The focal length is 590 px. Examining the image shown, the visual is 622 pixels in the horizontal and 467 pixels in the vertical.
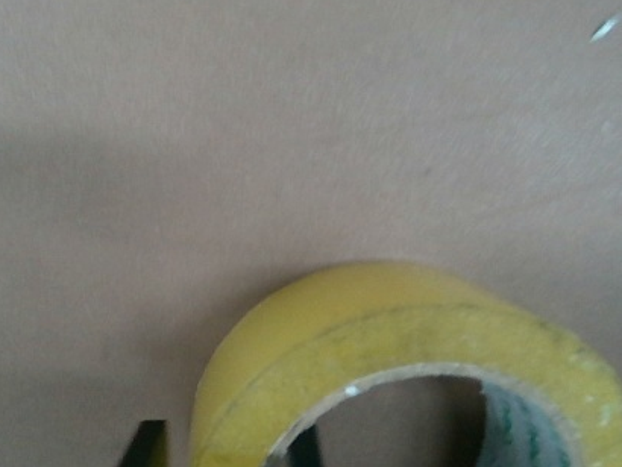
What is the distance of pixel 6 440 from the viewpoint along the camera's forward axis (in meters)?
0.164

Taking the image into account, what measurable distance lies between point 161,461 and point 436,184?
0.353ft

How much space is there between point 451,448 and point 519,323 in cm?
7.0

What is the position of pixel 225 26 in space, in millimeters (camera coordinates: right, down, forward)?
(-23, -56, 159)

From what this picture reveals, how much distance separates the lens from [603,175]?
0.593 feet

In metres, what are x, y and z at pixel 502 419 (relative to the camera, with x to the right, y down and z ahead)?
(0.056, 0.055, 0.175)

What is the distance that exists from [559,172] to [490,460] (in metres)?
0.088

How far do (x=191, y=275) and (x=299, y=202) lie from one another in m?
0.037

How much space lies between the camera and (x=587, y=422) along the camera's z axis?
14.0cm

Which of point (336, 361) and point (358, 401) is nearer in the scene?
point (336, 361)

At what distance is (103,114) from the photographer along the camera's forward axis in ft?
0.515

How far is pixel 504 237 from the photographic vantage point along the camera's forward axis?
0.179 meters

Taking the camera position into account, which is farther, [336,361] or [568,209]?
[568,209]

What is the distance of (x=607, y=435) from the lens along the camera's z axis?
0.141 metres

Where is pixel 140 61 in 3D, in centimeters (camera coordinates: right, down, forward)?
(-4.6, -4.6, 15.7)

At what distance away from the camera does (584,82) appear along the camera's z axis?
176 mm

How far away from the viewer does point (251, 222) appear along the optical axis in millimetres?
167

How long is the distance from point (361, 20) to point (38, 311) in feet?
0.399

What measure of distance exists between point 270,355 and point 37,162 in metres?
0.084

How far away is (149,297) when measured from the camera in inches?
6.50
